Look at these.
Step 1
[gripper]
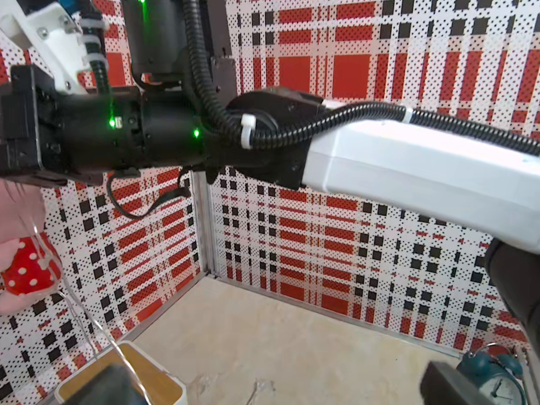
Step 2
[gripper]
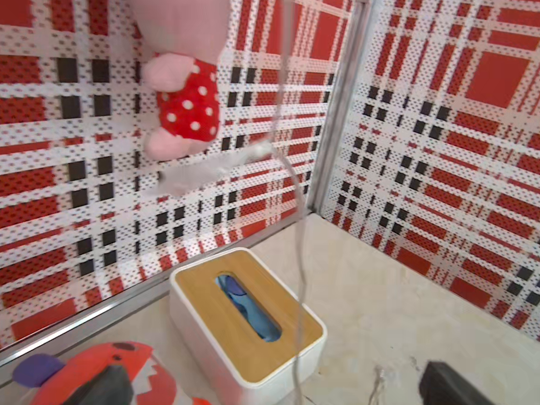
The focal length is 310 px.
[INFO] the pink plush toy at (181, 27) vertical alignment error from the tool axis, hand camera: 94mm up.
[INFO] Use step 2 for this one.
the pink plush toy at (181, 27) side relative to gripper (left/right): Left.
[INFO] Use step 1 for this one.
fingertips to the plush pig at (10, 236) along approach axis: 260mm.
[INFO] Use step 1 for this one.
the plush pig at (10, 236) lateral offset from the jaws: 324mm to the left.
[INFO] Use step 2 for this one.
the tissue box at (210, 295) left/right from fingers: 77mm to the left.
